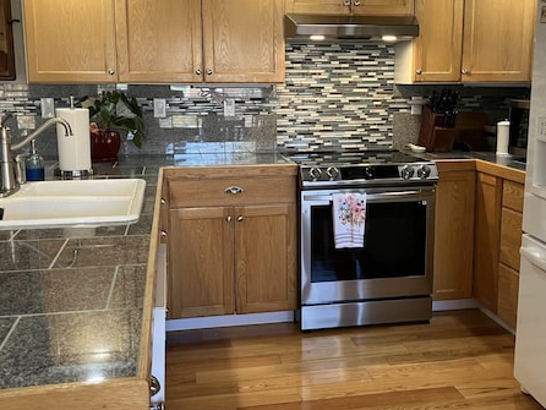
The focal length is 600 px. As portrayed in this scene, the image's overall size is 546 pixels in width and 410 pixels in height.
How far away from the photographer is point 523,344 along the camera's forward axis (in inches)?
99.5

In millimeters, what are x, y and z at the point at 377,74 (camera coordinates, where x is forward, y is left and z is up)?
(3778, -674, 844)

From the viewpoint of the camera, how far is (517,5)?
3.29m

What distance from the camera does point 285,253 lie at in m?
3.32

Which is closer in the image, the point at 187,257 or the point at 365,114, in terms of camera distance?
the point at 187,257

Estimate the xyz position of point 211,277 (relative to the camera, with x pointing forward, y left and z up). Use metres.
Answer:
(3.28, 0.33, -0.39)

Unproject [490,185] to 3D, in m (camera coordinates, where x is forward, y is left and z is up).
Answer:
(3.23, -1.20, 0.11)

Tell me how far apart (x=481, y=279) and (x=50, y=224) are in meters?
2.50

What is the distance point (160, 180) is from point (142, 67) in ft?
2.95

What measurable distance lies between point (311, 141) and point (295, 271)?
0.90m

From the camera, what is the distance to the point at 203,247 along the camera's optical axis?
324 cm

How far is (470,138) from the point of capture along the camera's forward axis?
3.79 m

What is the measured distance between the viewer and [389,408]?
2.54 m

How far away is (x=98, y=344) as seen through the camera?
1.00 meters

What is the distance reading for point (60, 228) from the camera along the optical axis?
1768mm

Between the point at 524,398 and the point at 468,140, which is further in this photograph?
the point at 468,140

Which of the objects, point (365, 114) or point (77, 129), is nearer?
point (77, 129)

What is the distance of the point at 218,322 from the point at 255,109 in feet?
4.29

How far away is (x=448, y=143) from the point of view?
365cm

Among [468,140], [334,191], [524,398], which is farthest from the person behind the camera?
[468,140]

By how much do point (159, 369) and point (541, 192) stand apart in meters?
1.57

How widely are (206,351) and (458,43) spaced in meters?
2.28

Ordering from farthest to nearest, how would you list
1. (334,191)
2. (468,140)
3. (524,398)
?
1. (468,140)
2. (334,191)
3. (524,398)
